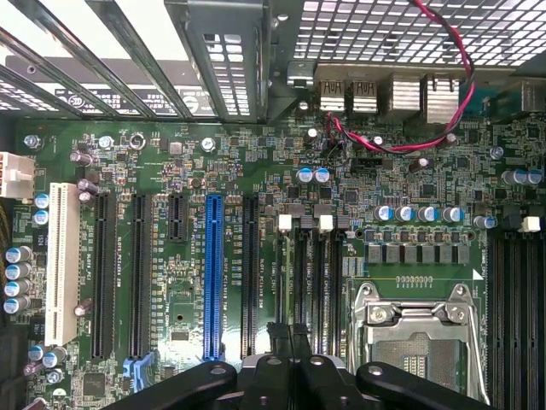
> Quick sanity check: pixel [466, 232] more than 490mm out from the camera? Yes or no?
no
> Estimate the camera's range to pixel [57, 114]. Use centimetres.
18.8cm
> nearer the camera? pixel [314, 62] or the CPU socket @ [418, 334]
pixel [314, 62]
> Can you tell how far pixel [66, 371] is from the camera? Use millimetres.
192mm
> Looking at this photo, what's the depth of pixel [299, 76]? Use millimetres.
174mm
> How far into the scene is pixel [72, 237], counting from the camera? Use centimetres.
18.7cm
